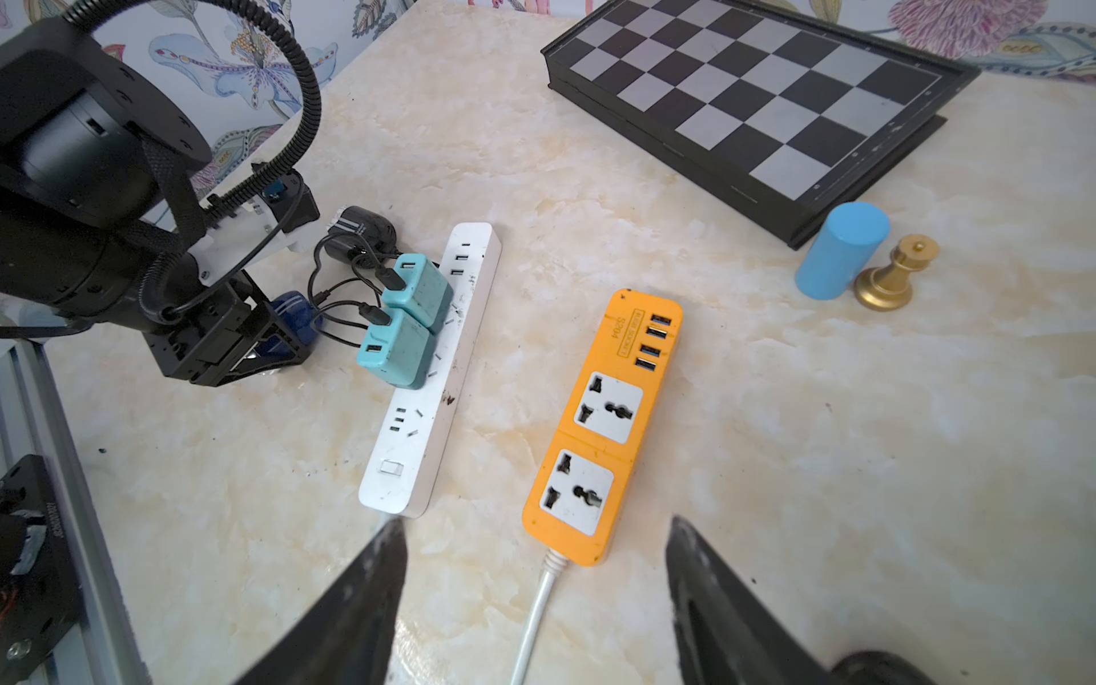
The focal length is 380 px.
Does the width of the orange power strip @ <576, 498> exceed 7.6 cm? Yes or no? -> no
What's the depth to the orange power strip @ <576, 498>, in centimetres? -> Somewhere near 21.7 cm.
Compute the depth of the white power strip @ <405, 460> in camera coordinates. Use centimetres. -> It's 25.9 cm away.
